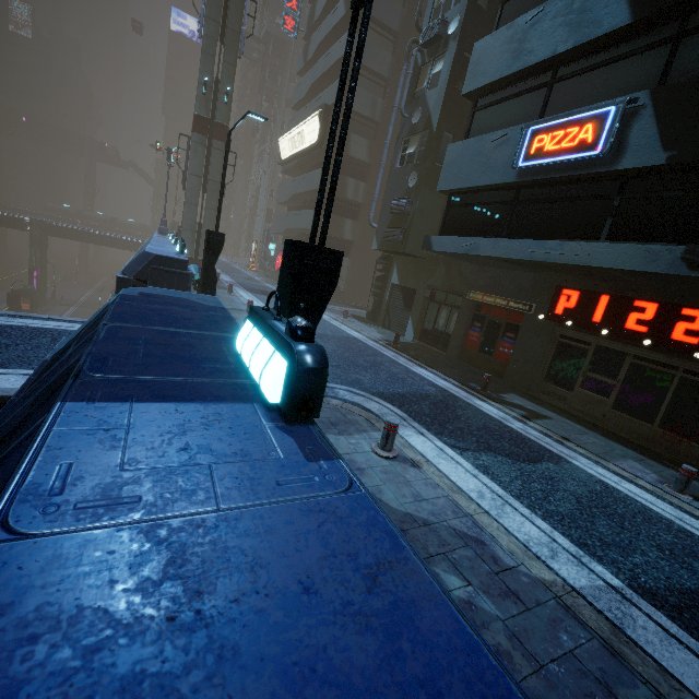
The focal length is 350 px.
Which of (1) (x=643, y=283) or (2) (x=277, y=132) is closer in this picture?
(1) (x=643, y=283)

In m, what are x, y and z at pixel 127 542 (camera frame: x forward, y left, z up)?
(0.99, 0.63, -0.55)

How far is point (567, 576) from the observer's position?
4129 mm

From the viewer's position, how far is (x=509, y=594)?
3.64 m

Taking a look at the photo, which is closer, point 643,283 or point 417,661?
point 417,661

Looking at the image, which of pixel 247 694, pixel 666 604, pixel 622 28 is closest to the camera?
pixel 247 694

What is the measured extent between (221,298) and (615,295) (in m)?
15.8

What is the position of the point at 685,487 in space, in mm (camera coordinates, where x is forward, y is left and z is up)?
(6812, -6546, -2693)

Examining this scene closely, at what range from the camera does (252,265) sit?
40312 millimetres

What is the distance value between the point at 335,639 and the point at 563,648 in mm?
3663

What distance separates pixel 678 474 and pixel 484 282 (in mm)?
8647

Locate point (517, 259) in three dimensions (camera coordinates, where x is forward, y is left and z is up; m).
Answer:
(9.38, -4.50, 2.42)

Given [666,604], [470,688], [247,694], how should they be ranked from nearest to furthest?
1. [247,694]
2. [470,688]
3. [666,604]

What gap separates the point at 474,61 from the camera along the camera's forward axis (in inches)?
437

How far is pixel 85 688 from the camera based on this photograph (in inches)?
26.4

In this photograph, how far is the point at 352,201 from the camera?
28484 millimetres

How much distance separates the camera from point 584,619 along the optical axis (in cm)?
352

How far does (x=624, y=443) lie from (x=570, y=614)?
292 inches

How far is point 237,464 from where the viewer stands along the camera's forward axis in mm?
1448

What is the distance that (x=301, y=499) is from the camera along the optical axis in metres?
1.33

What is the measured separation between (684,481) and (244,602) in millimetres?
9210

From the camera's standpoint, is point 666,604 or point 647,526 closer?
point 666,604

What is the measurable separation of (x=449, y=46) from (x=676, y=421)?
15.9 m
